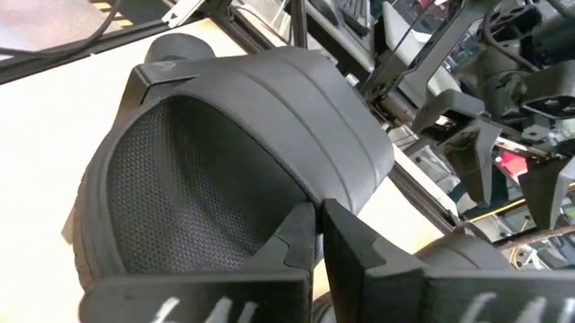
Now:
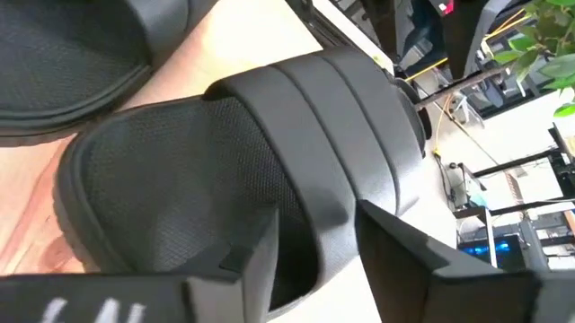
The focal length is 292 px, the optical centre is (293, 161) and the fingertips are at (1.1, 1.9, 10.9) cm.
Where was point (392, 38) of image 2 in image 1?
[478, 189]
